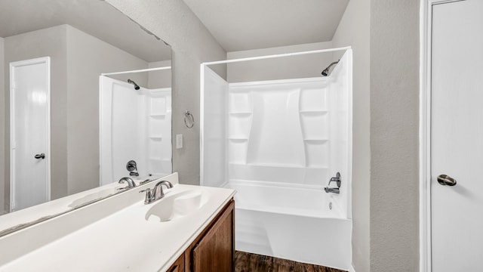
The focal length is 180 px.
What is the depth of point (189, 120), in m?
1.682
